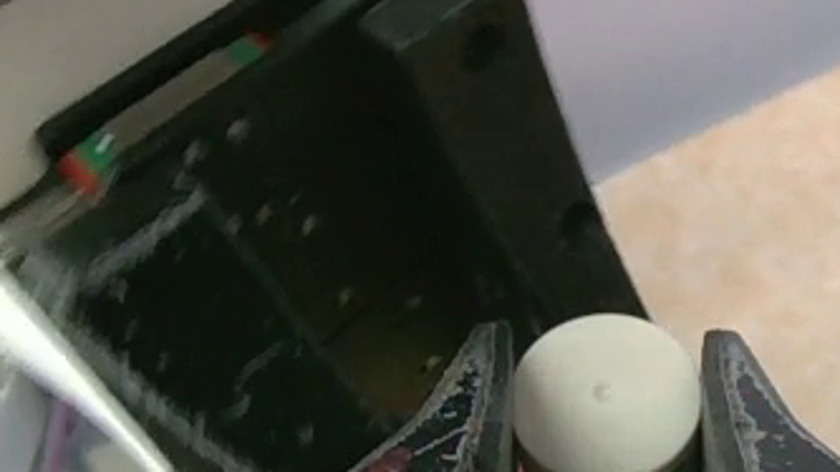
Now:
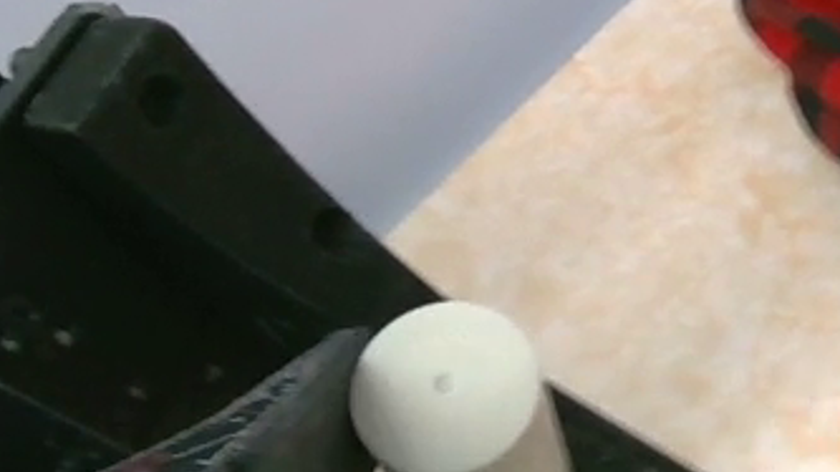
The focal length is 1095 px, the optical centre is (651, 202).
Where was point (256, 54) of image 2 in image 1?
out of view
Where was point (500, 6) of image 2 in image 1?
out of view
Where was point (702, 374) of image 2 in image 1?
out of view
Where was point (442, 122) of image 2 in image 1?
[697, 87]
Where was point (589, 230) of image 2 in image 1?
[809, 238]
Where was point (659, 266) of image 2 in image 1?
out of view
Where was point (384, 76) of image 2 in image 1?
[657, 25]
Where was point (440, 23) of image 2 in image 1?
out of view
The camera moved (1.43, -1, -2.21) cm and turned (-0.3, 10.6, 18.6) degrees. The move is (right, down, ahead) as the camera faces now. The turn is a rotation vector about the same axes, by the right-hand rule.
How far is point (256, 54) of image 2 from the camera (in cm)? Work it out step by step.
Same point in image 1: out of view, so can't triangulate
Depth by eye: about 67.2 cm
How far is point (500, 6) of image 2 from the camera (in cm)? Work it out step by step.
Same point in image 1: out of view, so can't triangulate
Depth by eye: about 74.6 cm
